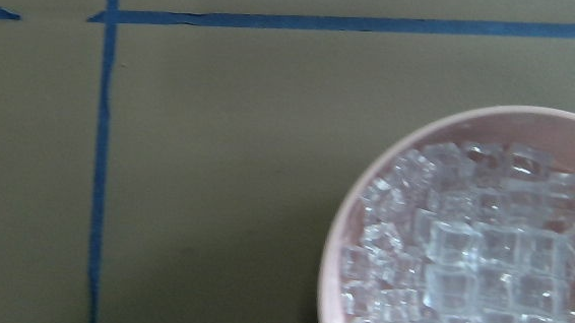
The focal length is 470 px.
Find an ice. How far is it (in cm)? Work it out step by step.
Position in the image: (454, 240)
Edges: (430, 239), (477, 247)
Span in the image = √((477 − 430)² + (247 − 239)²) = 48 px
True span ≈ 2.8 cm
Depth = focal length × true span ÷ span in the image = 470 × 2.8 ÷ 48 = 27.4 cm
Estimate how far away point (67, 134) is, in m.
0.372
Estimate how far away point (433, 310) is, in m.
0.291
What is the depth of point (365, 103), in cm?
35.0
